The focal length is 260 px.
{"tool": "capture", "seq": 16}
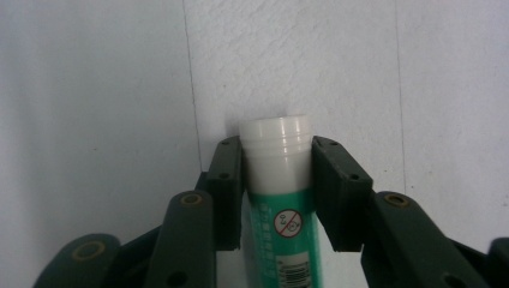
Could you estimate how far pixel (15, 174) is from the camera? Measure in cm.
10.6
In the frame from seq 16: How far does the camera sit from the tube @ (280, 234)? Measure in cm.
8.7
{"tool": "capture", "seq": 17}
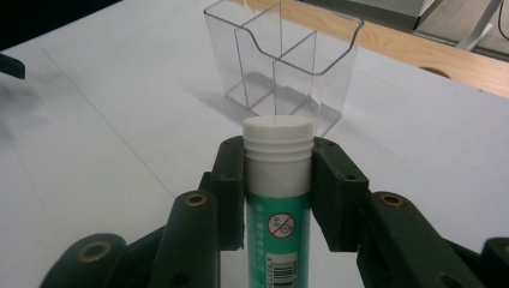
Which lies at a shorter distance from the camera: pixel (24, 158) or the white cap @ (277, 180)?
white cap @ (277, 180)
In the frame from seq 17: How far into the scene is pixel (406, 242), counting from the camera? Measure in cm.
5.7
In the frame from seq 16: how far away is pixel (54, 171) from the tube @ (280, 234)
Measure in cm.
9.6
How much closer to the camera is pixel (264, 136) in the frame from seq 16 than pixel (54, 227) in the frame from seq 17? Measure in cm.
14.8
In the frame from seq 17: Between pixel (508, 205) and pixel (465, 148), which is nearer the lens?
pixel (508, 205)
